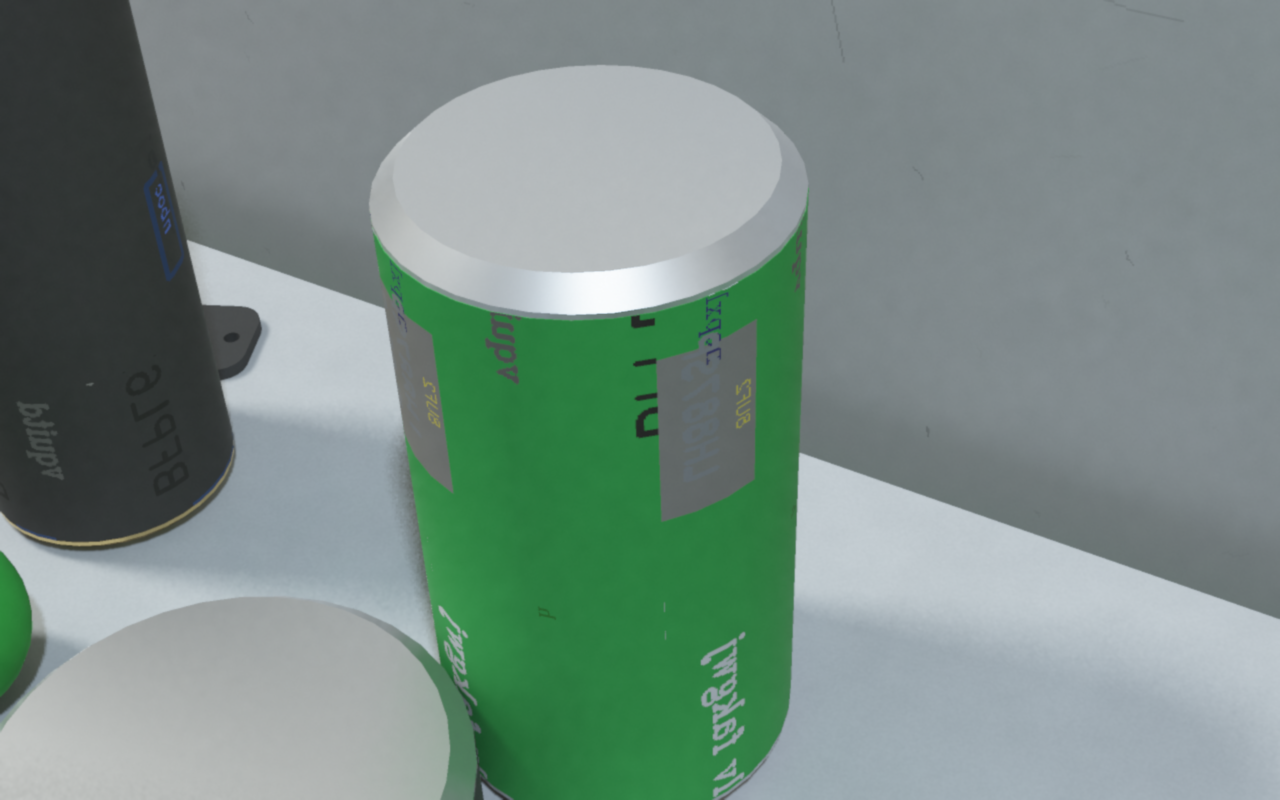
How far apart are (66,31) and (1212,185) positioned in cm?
20.8

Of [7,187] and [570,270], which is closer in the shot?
[570,270]

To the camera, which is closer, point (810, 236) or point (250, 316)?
point (810, 236)

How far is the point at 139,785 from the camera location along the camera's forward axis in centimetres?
28.0

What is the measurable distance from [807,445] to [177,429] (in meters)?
0.146

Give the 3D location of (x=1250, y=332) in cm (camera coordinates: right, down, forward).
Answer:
(11.7, -1.3, 33.3)

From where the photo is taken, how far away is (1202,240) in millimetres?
327

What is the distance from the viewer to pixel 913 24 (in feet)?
1.090

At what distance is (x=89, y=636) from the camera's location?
1.161 ft

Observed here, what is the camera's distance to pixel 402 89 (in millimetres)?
414

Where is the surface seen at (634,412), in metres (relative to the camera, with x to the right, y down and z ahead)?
(-0.001, 0.002, 0.248)

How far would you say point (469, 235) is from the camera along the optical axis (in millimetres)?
244

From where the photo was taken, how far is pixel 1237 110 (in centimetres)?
30.8

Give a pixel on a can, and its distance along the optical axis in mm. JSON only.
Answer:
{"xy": [603, 421], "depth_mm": 248}

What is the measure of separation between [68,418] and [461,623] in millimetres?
107

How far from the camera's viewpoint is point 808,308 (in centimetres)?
38.8

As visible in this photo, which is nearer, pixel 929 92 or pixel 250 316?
pixel 929 92
